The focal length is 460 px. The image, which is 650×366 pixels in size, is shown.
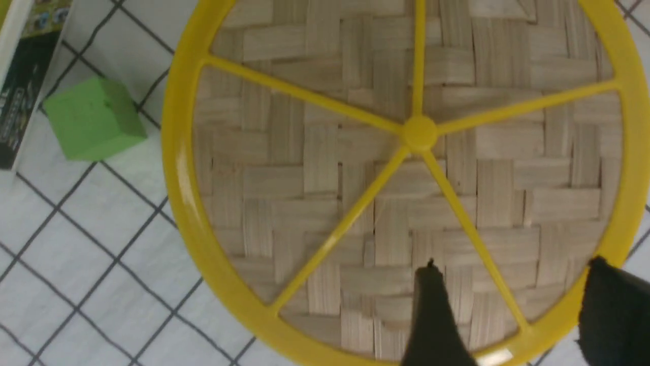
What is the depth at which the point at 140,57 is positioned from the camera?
11.68 inches

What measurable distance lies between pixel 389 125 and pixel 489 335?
0.107 metres

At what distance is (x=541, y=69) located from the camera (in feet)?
0.685

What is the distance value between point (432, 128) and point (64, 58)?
24.4 cm

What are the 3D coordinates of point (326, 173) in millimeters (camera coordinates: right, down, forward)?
(-4, -8, 209)

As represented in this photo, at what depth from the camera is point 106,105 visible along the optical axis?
262 mm

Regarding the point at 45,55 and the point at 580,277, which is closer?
the point at 580,277

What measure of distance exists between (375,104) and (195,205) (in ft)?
0.313

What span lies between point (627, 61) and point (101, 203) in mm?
304

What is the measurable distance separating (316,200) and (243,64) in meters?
0.071

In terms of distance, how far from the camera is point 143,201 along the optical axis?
298 millimetres

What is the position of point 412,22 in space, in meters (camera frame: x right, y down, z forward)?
(0.034, -0.075, 0.204)

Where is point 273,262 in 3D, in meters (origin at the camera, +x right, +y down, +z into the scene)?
(-0.028, 0.033, 0.216)

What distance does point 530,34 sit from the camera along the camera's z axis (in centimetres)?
20.8

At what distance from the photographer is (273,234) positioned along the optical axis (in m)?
0.214

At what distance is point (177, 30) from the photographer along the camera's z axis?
0.297 meters

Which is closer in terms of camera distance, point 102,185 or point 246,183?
point 246,183

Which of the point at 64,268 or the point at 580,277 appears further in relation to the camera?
the point at 64,268

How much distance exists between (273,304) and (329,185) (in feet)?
0.206

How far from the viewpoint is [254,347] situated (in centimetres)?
29.8

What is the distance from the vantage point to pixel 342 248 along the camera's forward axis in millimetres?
211
